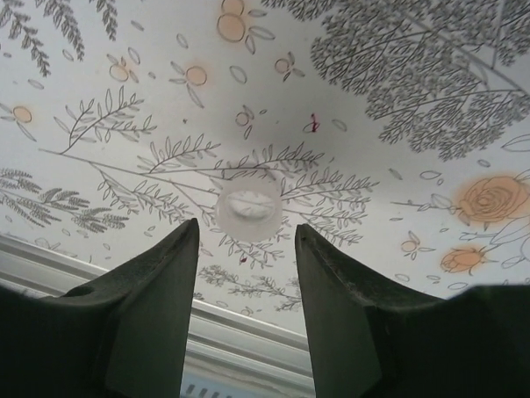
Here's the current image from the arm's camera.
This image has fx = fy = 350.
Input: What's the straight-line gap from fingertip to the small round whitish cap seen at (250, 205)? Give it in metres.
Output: 0.030 meters
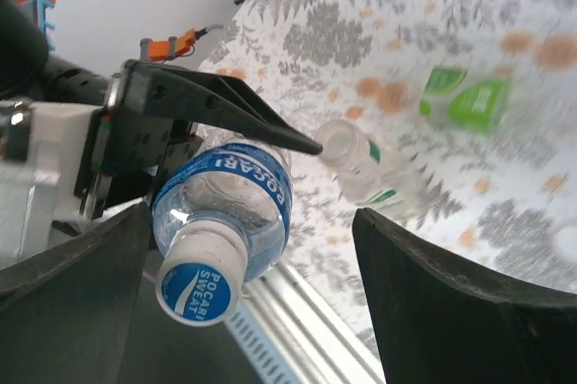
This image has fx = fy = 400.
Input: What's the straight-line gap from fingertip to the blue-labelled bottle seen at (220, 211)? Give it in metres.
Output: 0.021 meters
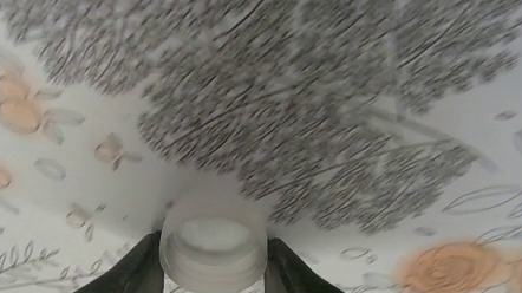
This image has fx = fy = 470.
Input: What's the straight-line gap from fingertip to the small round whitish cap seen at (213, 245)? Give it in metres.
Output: 0.002 meters
